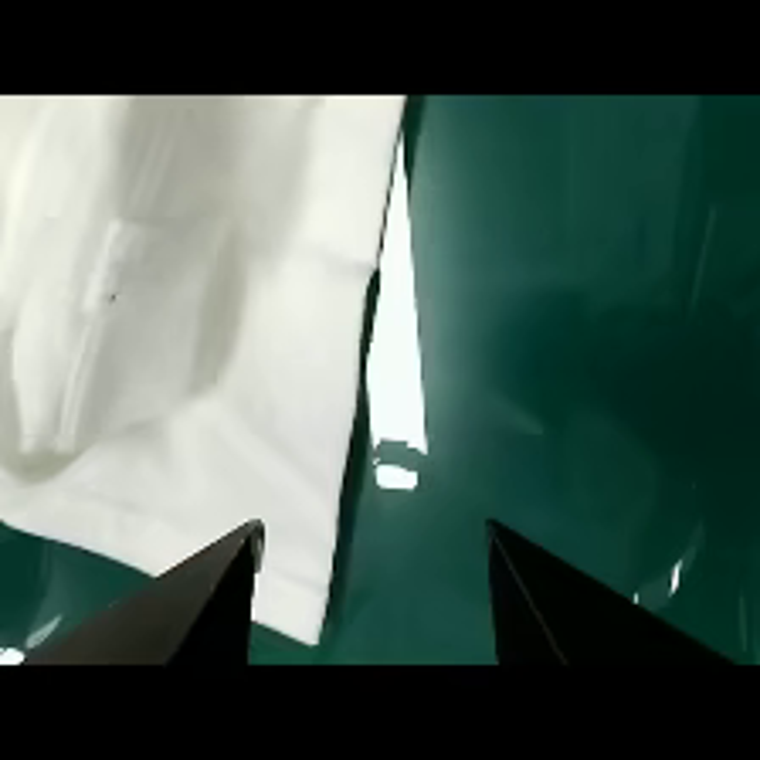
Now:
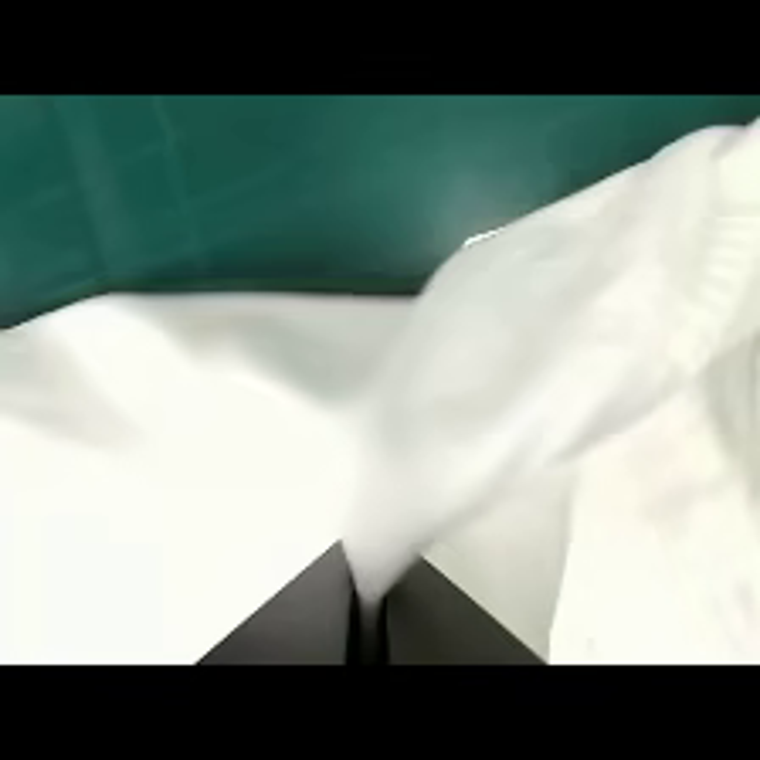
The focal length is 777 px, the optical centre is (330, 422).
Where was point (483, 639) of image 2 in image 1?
on the gripper
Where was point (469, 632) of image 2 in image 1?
on the gripper
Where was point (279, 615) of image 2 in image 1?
on the gripper
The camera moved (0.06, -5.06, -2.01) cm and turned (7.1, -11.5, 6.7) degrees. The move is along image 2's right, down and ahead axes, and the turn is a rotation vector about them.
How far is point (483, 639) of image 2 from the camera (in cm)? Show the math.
Same point in image 1: it moves with the camera, so can't triangulate
Depth by eye: about 11.3 cm
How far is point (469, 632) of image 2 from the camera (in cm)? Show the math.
Same point in image 1: it moves with the camera, so can't triangulate
Depth by eye: about 11.5 cm
